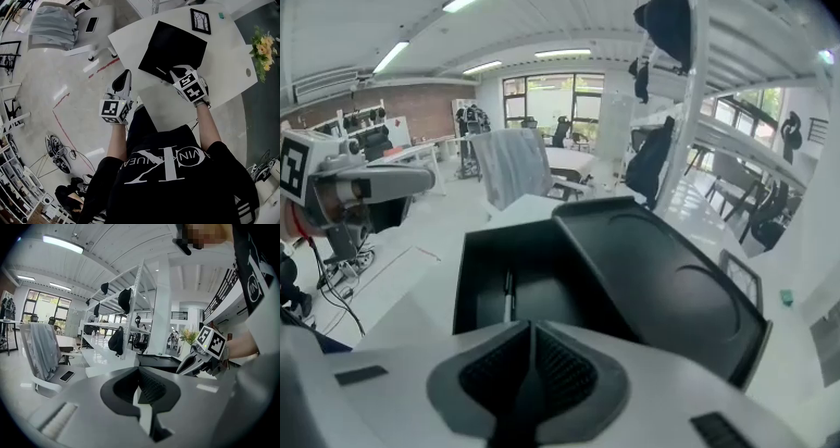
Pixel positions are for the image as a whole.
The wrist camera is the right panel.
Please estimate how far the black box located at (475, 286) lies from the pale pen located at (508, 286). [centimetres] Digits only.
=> 4.2
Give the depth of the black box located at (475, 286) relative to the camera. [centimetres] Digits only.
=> 17.1
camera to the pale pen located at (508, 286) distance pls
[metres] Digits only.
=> 0.187
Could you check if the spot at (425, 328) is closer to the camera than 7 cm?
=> nope
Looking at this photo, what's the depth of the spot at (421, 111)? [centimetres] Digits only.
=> 293.5
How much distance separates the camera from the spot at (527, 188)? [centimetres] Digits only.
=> 99.0
